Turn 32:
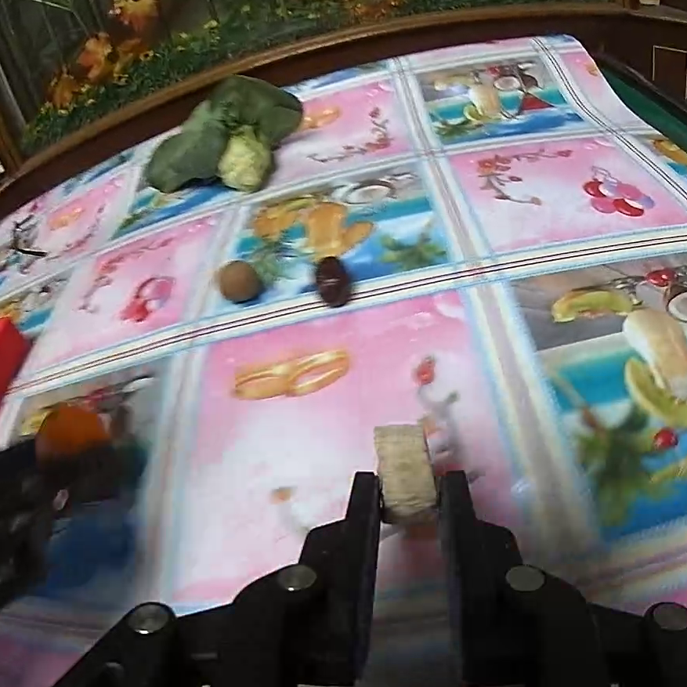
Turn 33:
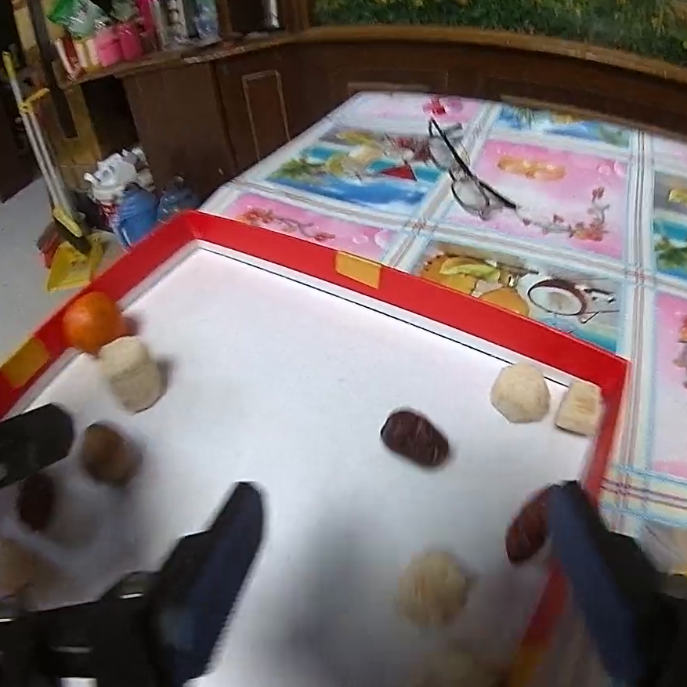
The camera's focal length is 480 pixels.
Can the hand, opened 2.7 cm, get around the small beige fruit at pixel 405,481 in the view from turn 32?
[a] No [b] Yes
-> [b] Yes
